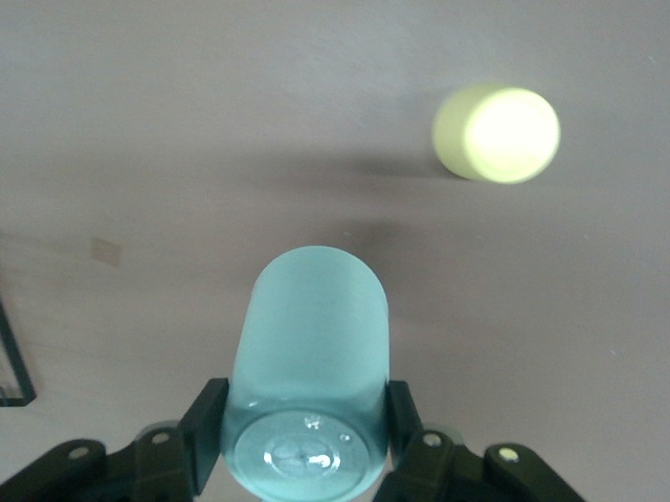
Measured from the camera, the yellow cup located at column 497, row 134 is 24.8 centimetres away.
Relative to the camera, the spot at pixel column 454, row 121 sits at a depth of 27.5 centimetres.
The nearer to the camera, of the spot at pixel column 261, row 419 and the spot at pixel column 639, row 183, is the spot at pixel column 261, row 419.
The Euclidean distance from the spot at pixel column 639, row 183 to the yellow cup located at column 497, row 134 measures 16.7 centimetres.
